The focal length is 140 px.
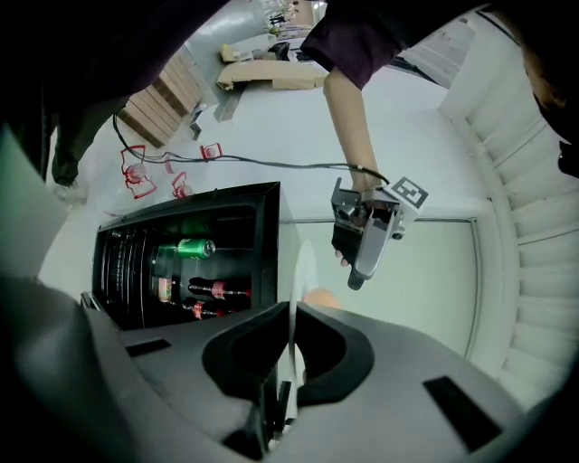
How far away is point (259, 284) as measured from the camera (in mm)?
163

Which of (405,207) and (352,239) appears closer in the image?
(405,207)

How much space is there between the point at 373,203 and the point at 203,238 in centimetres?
43.8

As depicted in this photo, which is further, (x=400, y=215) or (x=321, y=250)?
(x=321, y=250)

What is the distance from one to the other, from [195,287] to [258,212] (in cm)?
39.1

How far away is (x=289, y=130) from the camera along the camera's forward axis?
33.25 inches

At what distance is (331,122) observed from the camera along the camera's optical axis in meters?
0.81

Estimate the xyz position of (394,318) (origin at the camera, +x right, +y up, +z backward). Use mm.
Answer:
(652, -546, -666)

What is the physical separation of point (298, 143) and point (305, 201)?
17.08 inches

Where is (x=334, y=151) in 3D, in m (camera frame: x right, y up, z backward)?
(0.262, 0.517, -0.767)

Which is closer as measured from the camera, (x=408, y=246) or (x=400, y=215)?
(x=400, y=215)

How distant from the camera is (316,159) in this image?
30.46 inches

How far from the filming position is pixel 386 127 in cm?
74.9

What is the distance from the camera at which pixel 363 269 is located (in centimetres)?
17.6

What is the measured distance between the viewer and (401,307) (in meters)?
0.67

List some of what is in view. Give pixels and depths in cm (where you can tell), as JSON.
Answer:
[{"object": "green can", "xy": [185, 247], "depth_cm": 35.3}, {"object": "egg", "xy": [318, 297]}, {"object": "plate", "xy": [303, 267]}]

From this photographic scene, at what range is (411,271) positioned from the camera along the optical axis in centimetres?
69.8

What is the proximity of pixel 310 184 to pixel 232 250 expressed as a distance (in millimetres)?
546
